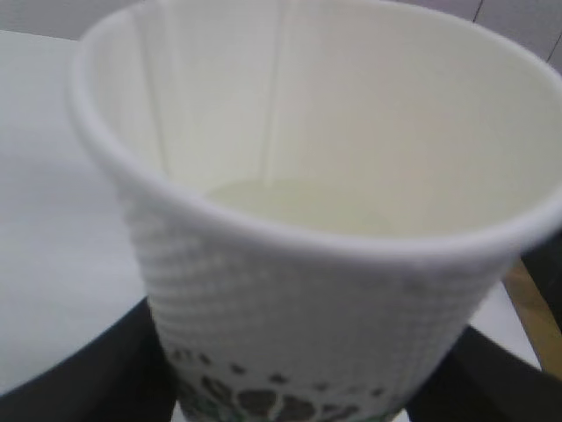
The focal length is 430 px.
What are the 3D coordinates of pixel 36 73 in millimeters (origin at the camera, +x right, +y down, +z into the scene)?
(-178, -90, 313)

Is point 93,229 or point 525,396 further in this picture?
point 93,229

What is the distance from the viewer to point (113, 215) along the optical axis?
0.231 metres

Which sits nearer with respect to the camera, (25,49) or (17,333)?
(17,333)

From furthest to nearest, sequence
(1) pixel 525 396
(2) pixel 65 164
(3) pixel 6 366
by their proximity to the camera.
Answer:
1. (2) pixel 65 164
2. (3) pixel 6 366
3. (1) pixel 525 396

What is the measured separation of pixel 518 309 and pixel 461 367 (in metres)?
0.149

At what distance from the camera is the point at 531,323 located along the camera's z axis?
188 mm

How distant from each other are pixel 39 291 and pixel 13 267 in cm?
1.9

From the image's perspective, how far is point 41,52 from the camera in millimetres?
334

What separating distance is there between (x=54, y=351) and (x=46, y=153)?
0.428 ft

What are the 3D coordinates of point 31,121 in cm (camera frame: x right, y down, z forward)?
(-15.9, -4.9, 27.4)

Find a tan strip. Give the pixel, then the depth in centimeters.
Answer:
(537, 309), 18.8 centimeters

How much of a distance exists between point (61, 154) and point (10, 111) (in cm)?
5.5

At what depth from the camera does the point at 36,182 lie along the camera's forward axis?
0.783 ft

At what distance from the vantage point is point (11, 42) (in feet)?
1.108

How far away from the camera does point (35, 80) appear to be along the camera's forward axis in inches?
12.09

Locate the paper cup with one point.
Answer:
[308, 290]

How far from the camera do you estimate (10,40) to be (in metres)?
0.341

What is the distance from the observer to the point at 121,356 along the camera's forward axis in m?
0.072
